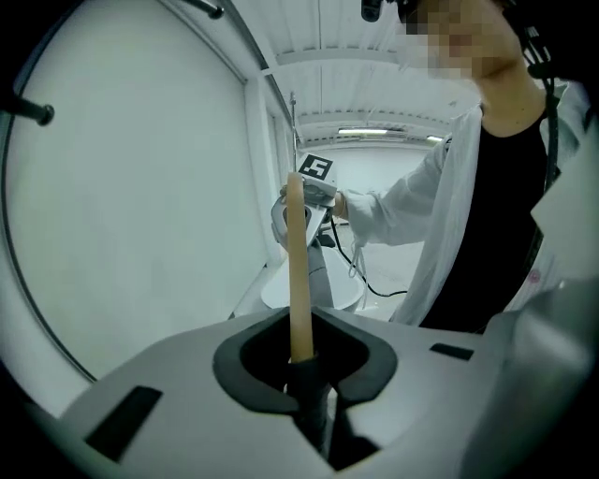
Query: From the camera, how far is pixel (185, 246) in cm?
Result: 56.2 centimeters.
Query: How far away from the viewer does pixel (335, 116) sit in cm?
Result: 239.5 centimeters.
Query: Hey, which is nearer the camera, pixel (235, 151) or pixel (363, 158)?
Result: Pixel (235, 151).
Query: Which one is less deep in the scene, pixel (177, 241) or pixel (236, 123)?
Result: Pixel (177, 241).
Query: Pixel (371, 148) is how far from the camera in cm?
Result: 384.9 centimeters.
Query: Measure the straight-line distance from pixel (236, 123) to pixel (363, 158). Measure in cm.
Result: 434.5 centimeters.
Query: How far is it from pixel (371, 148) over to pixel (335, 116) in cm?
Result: 216.6 centimeters.
